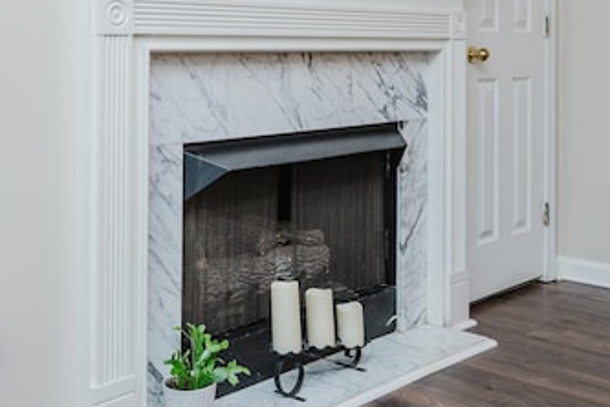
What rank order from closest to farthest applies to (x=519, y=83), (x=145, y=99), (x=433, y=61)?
(x=145, y=99) → (x=433, y=61) → (x=519, y=83)

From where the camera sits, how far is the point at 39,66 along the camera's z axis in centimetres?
185

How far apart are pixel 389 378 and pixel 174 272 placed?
2.43 feet

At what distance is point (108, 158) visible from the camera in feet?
6.34

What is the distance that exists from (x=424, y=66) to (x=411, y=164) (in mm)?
334

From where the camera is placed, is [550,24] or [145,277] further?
[550,24]

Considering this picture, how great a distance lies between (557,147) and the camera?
12.6 ft

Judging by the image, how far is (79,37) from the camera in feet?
6.27

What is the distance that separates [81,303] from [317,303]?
740 millimetres

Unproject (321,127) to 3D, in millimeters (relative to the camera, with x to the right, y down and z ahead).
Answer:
(48, -226, 2565)

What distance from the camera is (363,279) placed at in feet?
9.41

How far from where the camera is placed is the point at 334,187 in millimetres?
2716

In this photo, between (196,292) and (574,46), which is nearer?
(196,292)

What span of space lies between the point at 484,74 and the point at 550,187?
70 centimetres

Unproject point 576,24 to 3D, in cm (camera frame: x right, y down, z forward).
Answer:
(115, -76, 372)

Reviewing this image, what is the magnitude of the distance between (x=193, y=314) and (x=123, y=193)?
48cm

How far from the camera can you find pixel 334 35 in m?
2.48

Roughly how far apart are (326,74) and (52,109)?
94 cm

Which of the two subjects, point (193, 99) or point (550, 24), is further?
point (550, 24)

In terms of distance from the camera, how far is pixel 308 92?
251 cm

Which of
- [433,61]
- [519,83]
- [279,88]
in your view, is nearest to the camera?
[279,88]

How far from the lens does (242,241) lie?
244 centimetres

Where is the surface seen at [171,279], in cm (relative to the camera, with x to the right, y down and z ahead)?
(-34, 19, 218)
